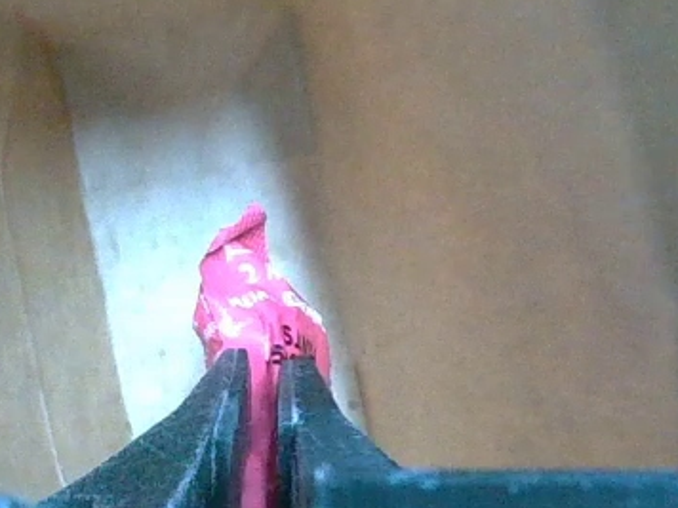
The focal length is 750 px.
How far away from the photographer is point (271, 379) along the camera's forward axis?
0.409 ft

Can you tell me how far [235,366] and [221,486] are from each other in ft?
0.17

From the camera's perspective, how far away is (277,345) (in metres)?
0.14

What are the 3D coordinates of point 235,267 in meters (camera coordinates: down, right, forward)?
(0.003, -0.021, 0.150)

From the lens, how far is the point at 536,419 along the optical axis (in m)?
0.22

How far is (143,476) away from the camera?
83mm

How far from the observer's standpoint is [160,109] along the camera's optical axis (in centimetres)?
36.3

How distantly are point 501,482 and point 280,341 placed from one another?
0.11m

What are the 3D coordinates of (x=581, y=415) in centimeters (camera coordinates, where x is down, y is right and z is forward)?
(4.3, 6.4, 20.1)

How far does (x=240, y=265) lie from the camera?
0.15 m

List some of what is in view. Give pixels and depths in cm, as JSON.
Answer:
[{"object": "crumpled red snack packet", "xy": [252, 290], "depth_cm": 14.8}]

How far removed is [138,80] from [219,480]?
308mm

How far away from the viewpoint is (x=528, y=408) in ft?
0.74

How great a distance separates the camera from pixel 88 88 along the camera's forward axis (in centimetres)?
35.3
